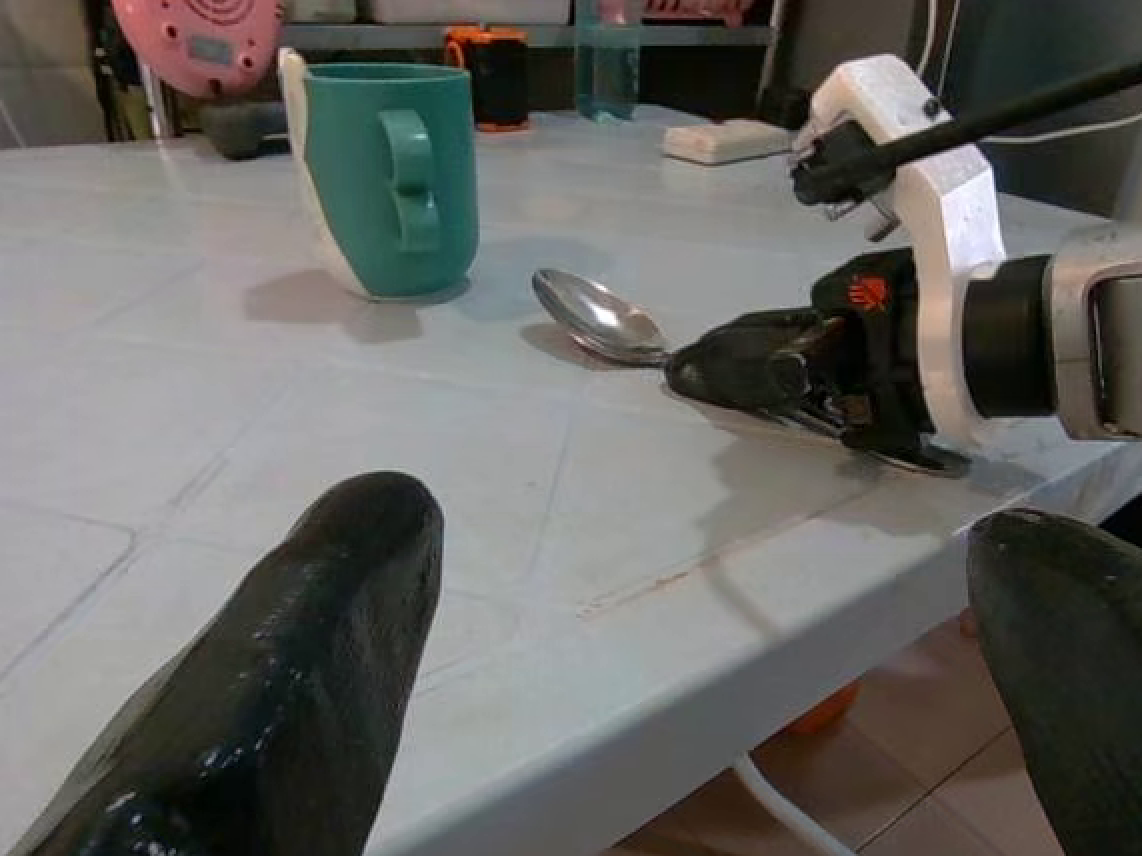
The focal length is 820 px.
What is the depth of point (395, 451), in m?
0.267
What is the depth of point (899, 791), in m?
0.990
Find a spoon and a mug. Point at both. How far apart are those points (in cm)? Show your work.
Spoon: at (607, 325), depth ≈ 34.1 cm
Mug: at (381, 131), depth ≈ 32.0 cm
Gap in the image plane ≈ 11.5 cm
Depth gap = 34.1 - 32.0 = 2.1 cm
Distance = √(gap in the image plane² + depth gap²) = √(11.5² + 2.1²) = 11.7 cm
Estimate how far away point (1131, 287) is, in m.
0.202
